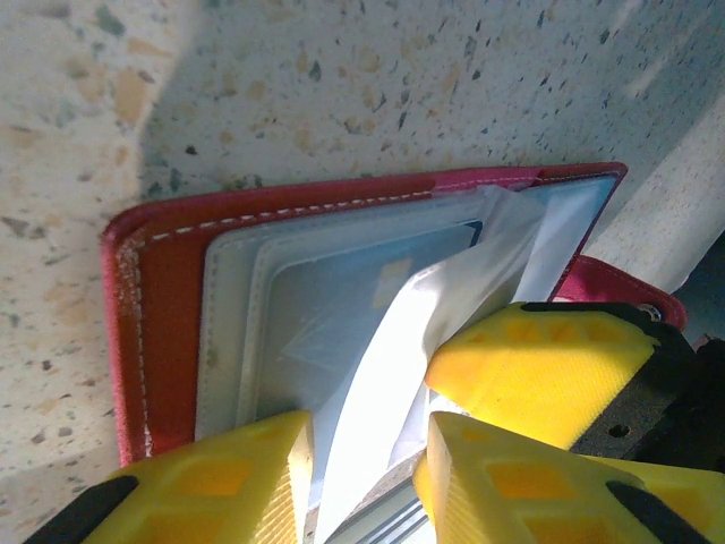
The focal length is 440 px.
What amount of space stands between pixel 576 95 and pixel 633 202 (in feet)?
0.377

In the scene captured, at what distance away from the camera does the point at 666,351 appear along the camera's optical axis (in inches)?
4.90

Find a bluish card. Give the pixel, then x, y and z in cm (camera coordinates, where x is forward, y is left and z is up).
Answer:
(329, 323), at (8.9, 0.7, -1.0)

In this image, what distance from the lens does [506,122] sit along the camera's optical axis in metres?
0.099

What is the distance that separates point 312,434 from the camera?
3.62 inches

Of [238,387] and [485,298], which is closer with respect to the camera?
[238,387]

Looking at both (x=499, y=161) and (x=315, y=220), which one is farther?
(x=499, y=161)

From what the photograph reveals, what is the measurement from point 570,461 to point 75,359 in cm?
7.5

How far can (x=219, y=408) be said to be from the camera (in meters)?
0.080

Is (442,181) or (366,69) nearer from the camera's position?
(366,69)

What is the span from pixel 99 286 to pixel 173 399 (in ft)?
0.080

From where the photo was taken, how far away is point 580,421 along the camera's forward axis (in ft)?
0.453

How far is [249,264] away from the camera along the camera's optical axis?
0.068 metres

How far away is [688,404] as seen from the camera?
5.14 inches

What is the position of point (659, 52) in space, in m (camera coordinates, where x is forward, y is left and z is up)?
(0.131, -0.089, 0.065)

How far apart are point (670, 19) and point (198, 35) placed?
0.136 meters

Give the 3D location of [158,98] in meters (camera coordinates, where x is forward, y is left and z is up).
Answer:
(0.050, 0.023, 0.020)

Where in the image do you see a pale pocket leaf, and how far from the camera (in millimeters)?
[436, 329], 125 millimeters

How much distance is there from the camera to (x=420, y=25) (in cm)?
6.8
